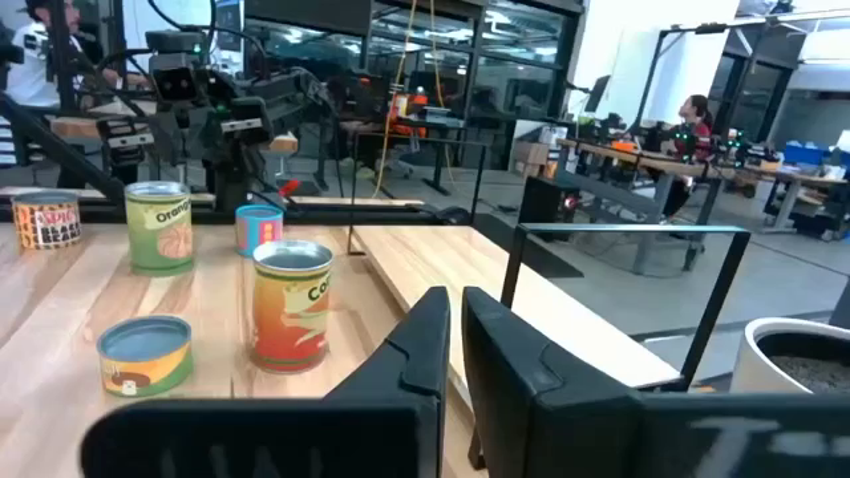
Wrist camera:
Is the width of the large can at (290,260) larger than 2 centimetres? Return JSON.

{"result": true}

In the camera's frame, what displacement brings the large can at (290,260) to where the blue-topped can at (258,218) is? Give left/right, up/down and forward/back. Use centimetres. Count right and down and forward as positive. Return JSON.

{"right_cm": -10.6, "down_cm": -4.6, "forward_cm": 21.0}

